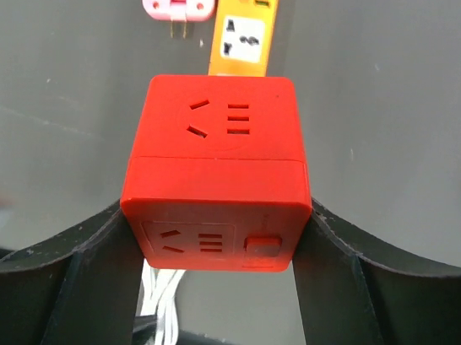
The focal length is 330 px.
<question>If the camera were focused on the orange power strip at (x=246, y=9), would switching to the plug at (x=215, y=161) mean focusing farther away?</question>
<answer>No</answer>
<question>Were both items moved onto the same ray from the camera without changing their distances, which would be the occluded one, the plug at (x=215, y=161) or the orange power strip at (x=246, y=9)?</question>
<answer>The orange power strip</answer>
